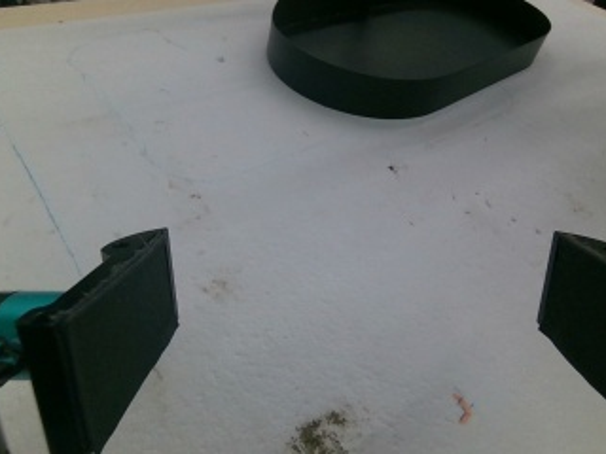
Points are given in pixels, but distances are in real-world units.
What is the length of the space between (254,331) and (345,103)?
17.3cm

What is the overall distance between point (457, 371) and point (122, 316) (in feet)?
0.46

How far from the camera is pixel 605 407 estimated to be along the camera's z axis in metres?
0.16

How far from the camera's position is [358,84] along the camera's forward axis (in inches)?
10.40

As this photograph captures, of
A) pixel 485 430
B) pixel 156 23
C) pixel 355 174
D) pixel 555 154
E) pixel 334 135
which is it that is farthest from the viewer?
pixel 156 23

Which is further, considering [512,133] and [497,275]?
[512,133]

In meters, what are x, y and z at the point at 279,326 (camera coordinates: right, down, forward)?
(-0.010, 0.041, 0.168)

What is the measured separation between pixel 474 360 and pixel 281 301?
8.5 cm

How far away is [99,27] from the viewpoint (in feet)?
1.03

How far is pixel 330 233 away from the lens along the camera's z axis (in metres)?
0.20

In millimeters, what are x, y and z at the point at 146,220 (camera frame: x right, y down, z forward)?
(-73, -3, 196)

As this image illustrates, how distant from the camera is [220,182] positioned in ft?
0.72

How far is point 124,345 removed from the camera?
0.237 feet

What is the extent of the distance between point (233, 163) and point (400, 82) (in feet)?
0.40

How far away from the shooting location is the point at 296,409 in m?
0.15

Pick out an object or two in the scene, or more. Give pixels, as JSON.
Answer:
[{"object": "black tray", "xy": [408, 72]}]

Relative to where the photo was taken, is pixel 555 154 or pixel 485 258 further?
pixel 555 154

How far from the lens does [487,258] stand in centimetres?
20.8
